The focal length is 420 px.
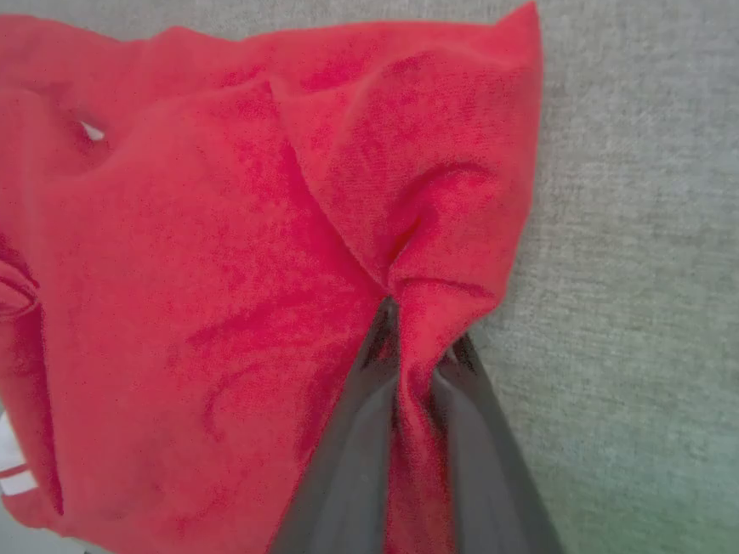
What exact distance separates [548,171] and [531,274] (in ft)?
0.075

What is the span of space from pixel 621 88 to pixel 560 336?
54 millimetres

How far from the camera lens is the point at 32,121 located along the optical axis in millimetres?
155

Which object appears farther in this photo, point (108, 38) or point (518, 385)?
point (108, 38)

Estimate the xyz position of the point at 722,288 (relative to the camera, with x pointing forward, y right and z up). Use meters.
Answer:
(0.073, 0.066, -0.002)

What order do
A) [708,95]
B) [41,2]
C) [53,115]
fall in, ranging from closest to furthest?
1. [708,95]
2. [53,115]
3. [41,2]

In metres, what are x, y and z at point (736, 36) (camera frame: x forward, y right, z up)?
(0.074, 0.072, 0.047)

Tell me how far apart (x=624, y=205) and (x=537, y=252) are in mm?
20

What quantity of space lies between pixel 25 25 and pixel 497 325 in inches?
8.35

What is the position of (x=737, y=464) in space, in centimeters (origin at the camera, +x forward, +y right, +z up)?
(7.2, 6.8, -3.5)

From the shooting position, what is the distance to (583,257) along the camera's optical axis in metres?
0.085

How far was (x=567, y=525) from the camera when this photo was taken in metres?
0.086

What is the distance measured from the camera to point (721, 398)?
73 millimetres

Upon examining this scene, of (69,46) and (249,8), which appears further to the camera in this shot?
(69,46)

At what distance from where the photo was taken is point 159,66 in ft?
0.479

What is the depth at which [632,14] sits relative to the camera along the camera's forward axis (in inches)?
3.26

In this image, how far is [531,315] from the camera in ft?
0.294

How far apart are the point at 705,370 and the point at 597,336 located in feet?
0.065

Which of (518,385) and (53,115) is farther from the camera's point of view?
(53,115)

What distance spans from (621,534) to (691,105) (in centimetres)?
8.7

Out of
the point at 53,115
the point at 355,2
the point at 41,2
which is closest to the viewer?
the point at 355,2

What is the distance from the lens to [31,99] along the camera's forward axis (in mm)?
158

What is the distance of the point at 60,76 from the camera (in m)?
0.164
